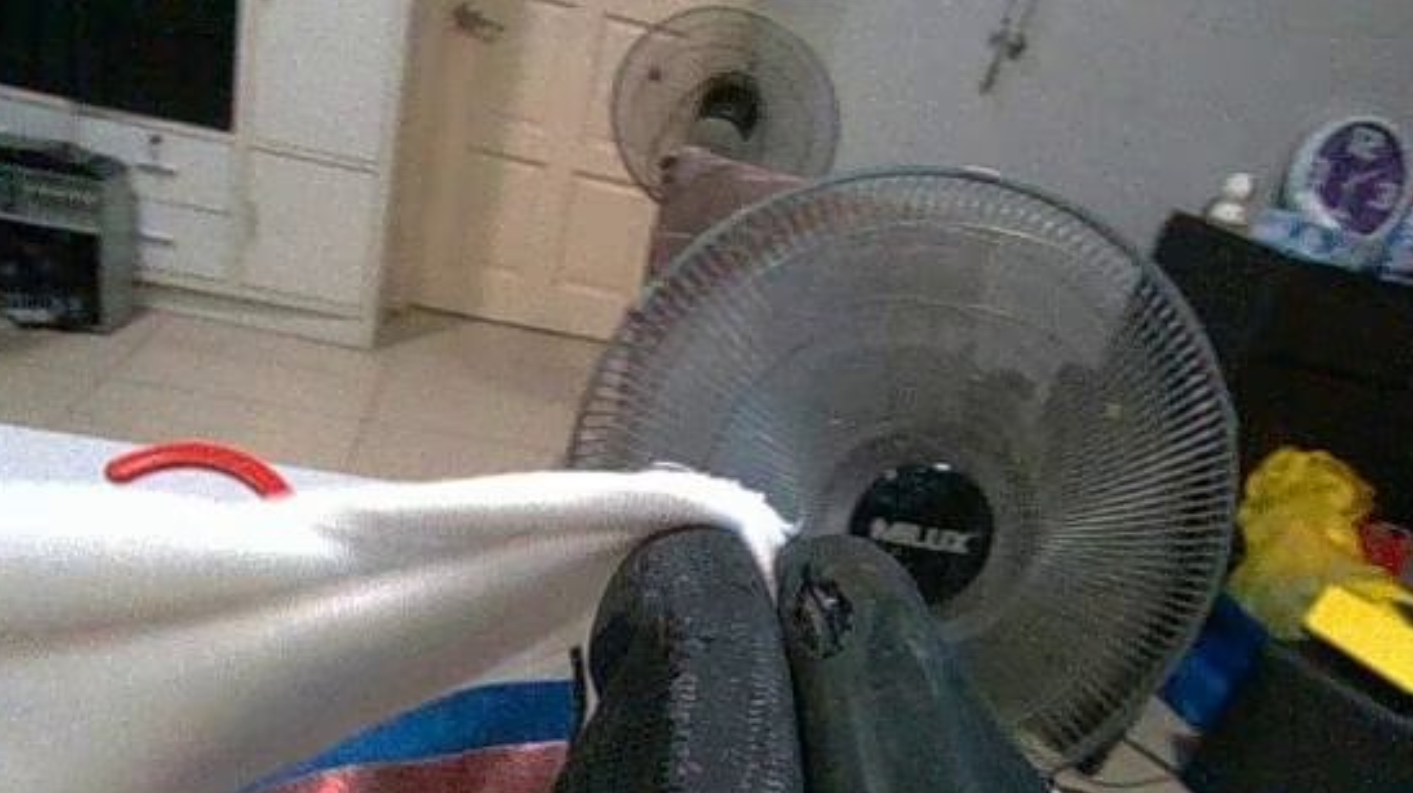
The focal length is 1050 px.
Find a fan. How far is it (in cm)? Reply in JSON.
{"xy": [936, 362], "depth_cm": 65.7}
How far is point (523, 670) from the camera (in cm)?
11.0
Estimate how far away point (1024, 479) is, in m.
0.68
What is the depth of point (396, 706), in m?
0.11
